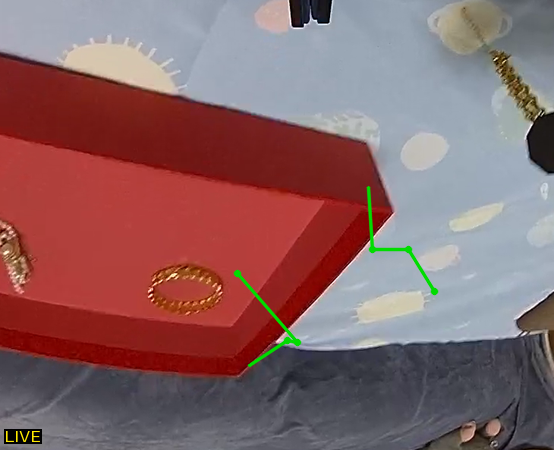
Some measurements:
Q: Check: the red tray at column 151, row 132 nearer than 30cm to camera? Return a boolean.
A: True
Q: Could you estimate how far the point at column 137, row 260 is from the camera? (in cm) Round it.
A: 32cm.
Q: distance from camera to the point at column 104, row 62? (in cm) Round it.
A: 19cm.
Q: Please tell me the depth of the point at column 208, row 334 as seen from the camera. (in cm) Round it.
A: 40cm.
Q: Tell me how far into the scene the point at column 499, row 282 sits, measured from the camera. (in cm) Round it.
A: 43cm.
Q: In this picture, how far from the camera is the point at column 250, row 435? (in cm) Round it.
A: 85cm.
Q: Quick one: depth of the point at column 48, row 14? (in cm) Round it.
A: 17cm.
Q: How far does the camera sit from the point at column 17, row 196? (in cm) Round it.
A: 26cm.
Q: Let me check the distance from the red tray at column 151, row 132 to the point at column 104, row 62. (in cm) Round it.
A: 4cm.
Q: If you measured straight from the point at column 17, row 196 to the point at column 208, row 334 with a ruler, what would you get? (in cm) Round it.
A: 21cm.
